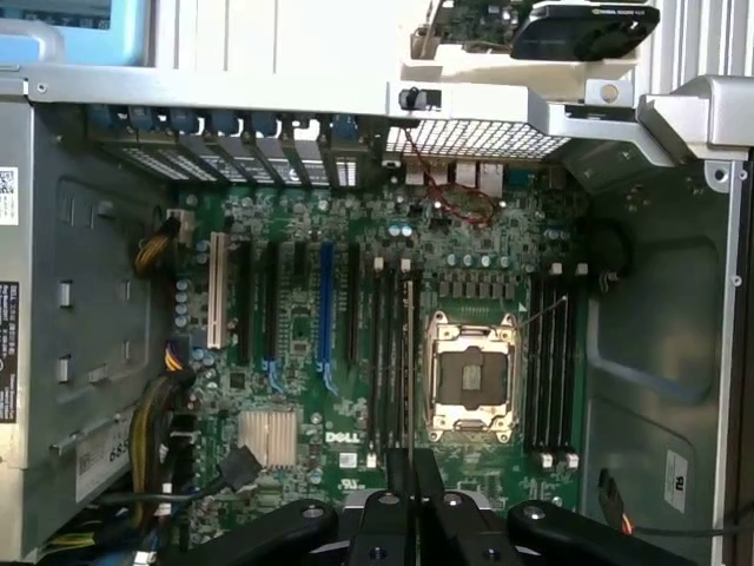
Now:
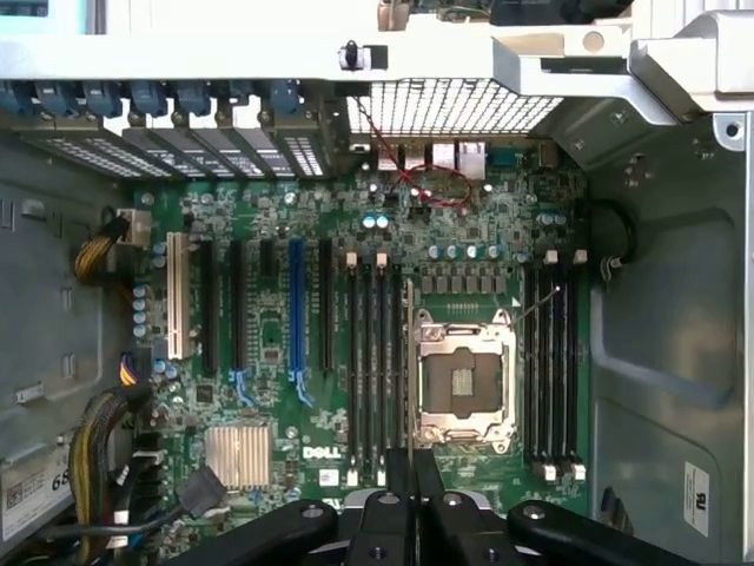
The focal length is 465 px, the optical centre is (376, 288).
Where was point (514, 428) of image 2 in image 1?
[516, 420]
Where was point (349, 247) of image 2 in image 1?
[375, 251]
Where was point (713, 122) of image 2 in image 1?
[704, 167]
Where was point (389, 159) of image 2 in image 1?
[419, 176]
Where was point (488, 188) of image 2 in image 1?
[502, 204]
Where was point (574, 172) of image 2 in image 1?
[578, 193]
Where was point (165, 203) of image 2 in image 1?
[208, 205]
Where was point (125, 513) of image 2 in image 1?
[169, 485]
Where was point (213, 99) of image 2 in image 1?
[279, 122]
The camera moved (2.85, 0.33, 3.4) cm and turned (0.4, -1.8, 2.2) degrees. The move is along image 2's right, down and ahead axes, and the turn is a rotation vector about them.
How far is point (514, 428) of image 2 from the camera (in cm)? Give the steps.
In image 1: (516, 420)
Lens distortion: small
Corrected for the turn = (516, 420) rotated by (-0.4, 1.8, -2.2) degrees = (537, 419)
Disparity in x = 537 − 514 = 23 px
Pixels from centre = 537 − 376 = 161 px
Depth = (focal length × move right − pixels from centre × move ahead) / disparity = (465 × 2.85 − 161 × 3.4) / 23 = (1325.25 − 547.4) / 23 = 777.85 / 23 = 33.8 cm
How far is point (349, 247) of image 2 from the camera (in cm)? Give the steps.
In image 1: (375, 251)
Lens distortion: small
Corrected for the turn = (375, 251) rotated by (-0.4, 1.8, -2.2) degrees = (388, 254)
Disparity in x = 388 − 349 = 39 px
Pixels from centre = 388 − 376 = 12 px
Depth = (focal length × move right − pixels from centre × move ahead) / disparity = (465 × 2.85 − 12 × 3.4) / 39 = (1325.25 − 40.8) / 39 = 1284.45 / 39 = 32.9 cm
